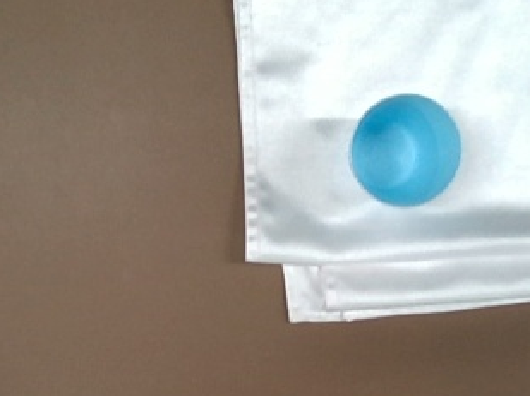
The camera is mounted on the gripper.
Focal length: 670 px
### Test: the blue cup width greater than 20 centimetres?
No.

